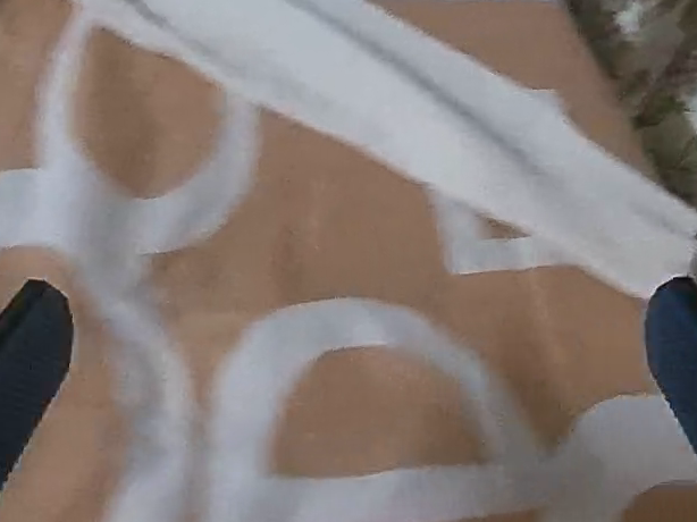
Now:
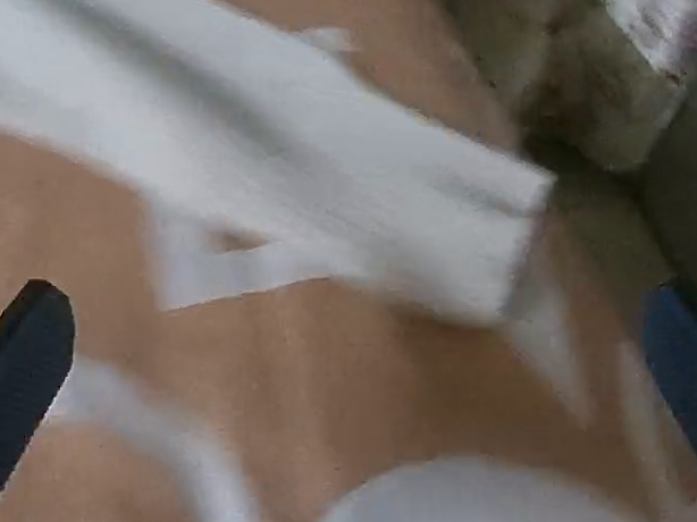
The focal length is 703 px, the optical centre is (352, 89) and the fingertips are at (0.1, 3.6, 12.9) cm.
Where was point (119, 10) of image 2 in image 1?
[390, 46]
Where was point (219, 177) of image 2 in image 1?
[487, 184]
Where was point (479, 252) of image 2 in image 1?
[668, 259]
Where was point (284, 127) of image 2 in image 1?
[534, 155]
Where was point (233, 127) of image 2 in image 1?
[495, 150]
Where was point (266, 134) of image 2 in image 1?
[519, 159]
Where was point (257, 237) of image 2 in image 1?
[517, 230]
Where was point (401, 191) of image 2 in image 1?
[614, 212]
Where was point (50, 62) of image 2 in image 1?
[346, 76]
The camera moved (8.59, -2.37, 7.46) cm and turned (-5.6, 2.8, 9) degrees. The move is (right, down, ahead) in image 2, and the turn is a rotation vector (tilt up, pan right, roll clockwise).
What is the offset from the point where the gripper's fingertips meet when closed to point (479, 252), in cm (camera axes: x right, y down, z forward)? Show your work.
Match in image 1: (668, 259)
Lens distortion: too large to triangulate
Depth by eye ≈ 19.6 cm
Right of the camera ≈ 3.7 cm
Down from the camera ≈ 4.7 cm
From the fingertips = (right, down, depth) − fingertips = (3.7, 4.7, 19.6) − (0.1, 3.6, 12.9) = (3.6, 1.1, 6.7) cm
If I closed now, would that point be between the fingertips? no
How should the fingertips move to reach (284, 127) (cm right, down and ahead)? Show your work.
Match in image 1: (534, 155)
Lens distortion: small
Without the rotation = (534, 155) rotated by (5.6, -2.8, -9) degrees = (500, 60)
Shift in x = 500 − 284 = 216 px
Pixels from centre = 500 − 352 = 148 px
Depth = (focal length × move right − pixels from centre × move ahead) ÷ shift = (703 × 8.59 − 148 × 7.46) ÷ 216 = (6038.77 − 1104.08) ÷ 216 = 4934.69 ÷ 216 = 22.8 cm
Right of the camera = (x − centre x) × depth ÷ focal length = (284 − 352) × 22.8 ÷ 703 = -2.2 cm
Down from the camera = (y − centre y) × depth ÷ focal length = (127 − 89) × 22.8 ÷ 703 = 1.2 cm
From the fingertips = (right, down, depth) − fingertips = (-2.2, 1.2, 22.8) − (0.1, 3.6, 12.9) = (-2.3, -2.4, 9.9) cm
If I closed now, would that point be between the fingertips? no
